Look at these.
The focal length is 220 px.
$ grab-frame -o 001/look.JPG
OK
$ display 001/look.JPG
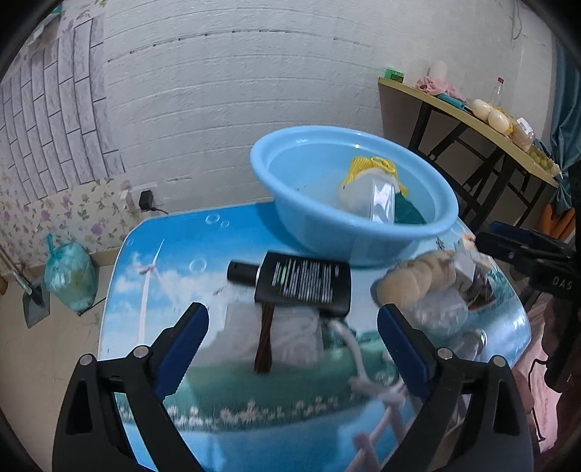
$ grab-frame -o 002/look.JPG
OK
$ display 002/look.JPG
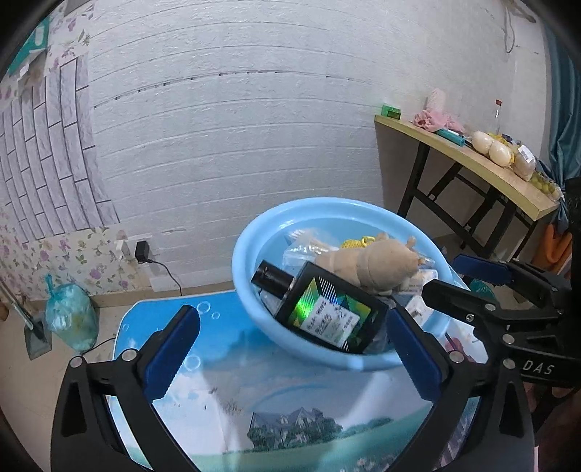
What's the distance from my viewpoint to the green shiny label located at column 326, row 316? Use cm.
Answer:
Roughly 17.7 centimetres
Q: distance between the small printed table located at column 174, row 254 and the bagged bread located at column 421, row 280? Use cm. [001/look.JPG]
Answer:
Roughly 27.8 centimetres
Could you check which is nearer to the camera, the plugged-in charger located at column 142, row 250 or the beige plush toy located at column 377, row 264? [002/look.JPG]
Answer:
The beige plush toy
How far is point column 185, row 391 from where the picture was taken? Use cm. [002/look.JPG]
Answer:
Roughly 18.7 centimetres
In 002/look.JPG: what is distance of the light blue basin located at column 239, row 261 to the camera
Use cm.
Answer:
Roughly 21.9 centimetres
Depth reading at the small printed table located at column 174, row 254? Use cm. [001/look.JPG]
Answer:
Roughly 24.5 centimetres
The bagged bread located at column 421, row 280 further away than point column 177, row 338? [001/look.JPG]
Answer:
Yep
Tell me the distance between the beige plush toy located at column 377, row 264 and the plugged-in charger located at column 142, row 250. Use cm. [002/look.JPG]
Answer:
Roughly 74.9 centimetres
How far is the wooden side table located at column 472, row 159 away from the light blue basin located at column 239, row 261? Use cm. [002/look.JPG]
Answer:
Roughly 50.4 centimetres
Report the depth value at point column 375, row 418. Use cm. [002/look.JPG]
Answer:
Roughly 17.2 centimetres
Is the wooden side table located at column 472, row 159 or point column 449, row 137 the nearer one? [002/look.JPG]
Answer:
The wooden side table located at column 472, row 159
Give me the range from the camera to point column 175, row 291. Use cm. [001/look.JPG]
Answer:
Roughly 21.1 centimetres
